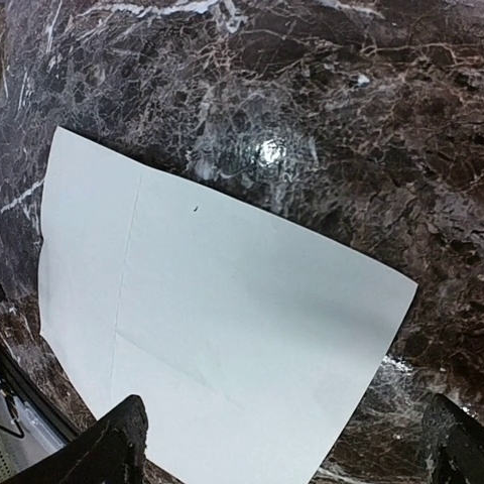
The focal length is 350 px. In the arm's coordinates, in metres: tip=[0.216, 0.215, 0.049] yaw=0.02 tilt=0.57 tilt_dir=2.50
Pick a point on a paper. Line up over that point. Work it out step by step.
Paper: pixel (249, 328)
Where the gripper would land: (331, 364)
Gap right in the image ≈ -0.038 m
Gap up in the image ≈ 0.010 m
Image right, in the arm's axes = (cos(yaw), sin(yaw)) = (cos(0.02), sin(0.02)) = (1.000, 0.020)
Image up, in the arm's axes = (-sin(yaw), cos(yaw)) = (-0.020, 1.000)
Move = gap right × image right + gap up × image up = -0.038 × (1.000, 0.020) + 0.010 × (-0.020, 1.000) = (-0.038, 0.009) m
New position = tip + move = (0.216, 0.215) + (-0.038, 0.009) = (0.178, 0.224) m
Distance to move = √((-0.038)² + 0.009²) = 0.039 m
Lined up before the move (within 0.02 m)? 0.039 ≥ 0.02, so no
